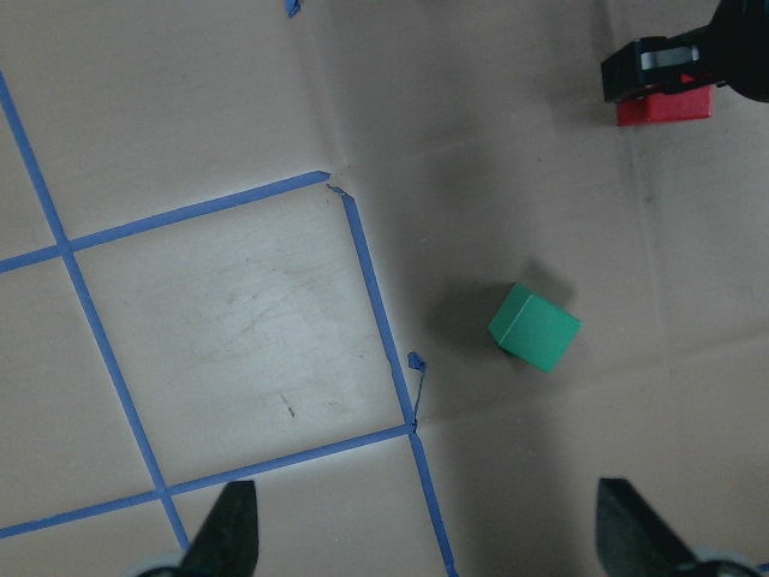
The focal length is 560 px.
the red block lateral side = right
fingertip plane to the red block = 264 millimetres
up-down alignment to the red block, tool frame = 163 millimetres up
